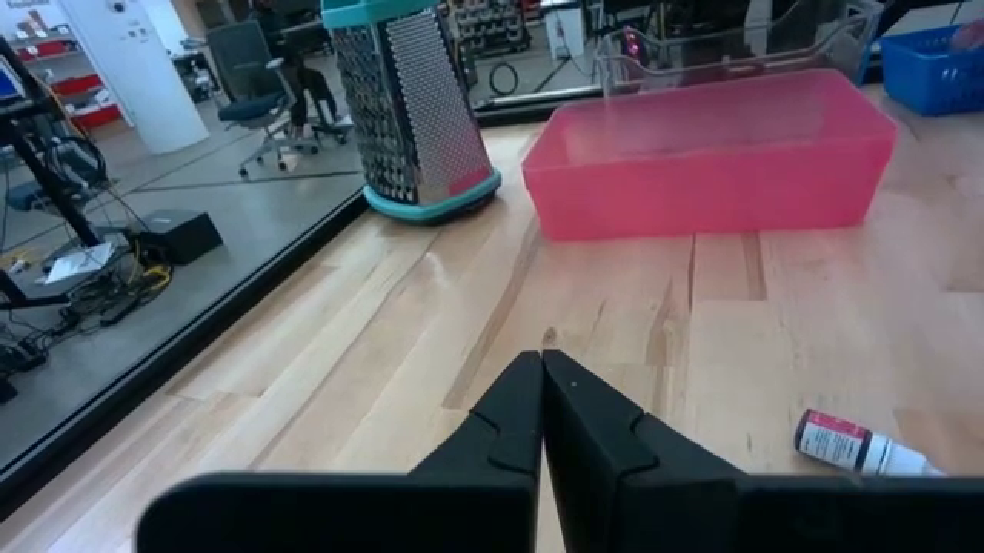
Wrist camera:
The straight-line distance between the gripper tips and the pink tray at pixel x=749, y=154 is 29.0 centimetres.
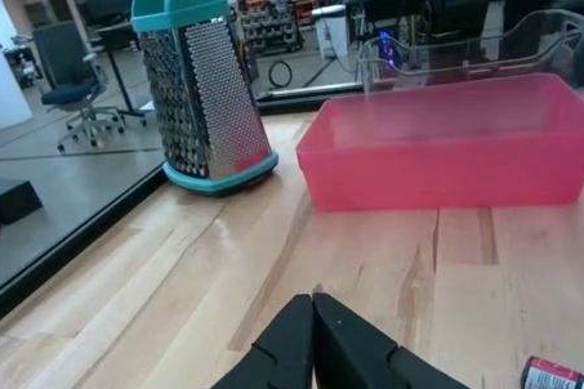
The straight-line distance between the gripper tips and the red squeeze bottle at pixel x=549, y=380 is 16.5 centimetres.
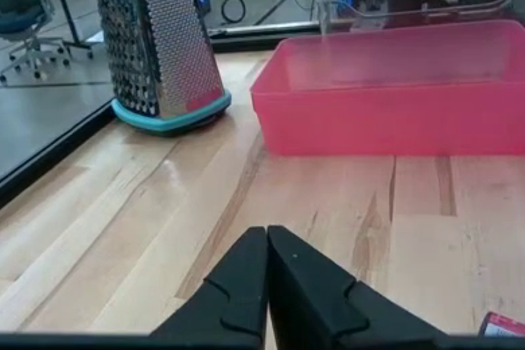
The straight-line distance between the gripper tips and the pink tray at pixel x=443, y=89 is 29.4 centimetres.
